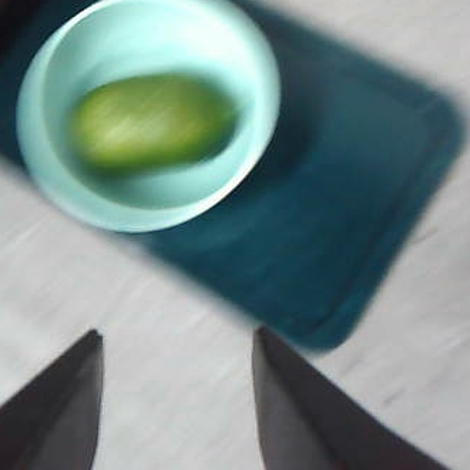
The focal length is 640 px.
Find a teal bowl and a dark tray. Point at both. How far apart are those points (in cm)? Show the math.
Teal bowl: at (150, 27), depth ≈ 33.9 cm
Dark tray: at (301, 244), depth ≈ 33.8 cm
Gap across the image ≈ 13.9 cm
Depth gap = 33.9 - 33.8 = 0.1 cm
Total distance = √(gap across the image² + depth gap²) = √(13.9² + 0.1²) = 13.9 cm
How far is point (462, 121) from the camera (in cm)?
33.8
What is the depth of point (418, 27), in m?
0.353
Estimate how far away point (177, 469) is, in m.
0.330
